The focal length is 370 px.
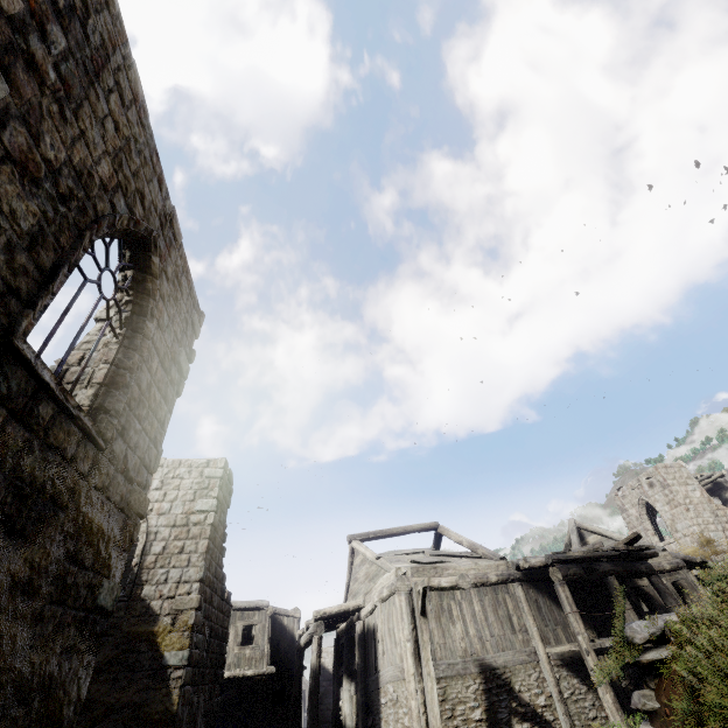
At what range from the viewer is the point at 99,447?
476 centimetres

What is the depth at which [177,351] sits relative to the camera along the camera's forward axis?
7.57 meters

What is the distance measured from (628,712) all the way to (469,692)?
5756 millimetres

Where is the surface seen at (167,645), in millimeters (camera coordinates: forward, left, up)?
(10484, 5546, -7954)

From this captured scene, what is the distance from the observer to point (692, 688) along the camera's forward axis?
9.85 feet

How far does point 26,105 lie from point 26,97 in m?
0.07

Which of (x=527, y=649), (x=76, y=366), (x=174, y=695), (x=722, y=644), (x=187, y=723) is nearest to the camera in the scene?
(x=722, y=644)

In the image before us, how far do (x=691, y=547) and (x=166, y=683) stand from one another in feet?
95.8

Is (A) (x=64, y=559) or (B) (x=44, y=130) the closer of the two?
(B) (x=44, y=130)

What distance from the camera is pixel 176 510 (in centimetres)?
1278

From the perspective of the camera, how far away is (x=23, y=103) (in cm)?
340

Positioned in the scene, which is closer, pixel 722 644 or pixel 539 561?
pixel 722 644

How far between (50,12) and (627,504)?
37120 millimetres

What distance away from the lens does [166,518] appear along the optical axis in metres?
12.6

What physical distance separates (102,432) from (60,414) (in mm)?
891

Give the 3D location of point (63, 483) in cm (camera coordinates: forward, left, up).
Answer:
(416, 336, -134)

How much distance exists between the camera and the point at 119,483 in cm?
541

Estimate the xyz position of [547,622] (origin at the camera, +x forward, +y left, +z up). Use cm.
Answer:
(1406, -692, -975)

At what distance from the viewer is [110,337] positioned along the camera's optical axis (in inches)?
226

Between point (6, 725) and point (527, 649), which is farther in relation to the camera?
point (527, 649)

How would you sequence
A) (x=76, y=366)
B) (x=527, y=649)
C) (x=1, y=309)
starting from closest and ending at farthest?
1. (x=1, y=309)
2. (x=76, y=366)
3. (x=527, y=649)

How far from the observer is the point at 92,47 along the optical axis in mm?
4379

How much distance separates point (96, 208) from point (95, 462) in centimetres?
318
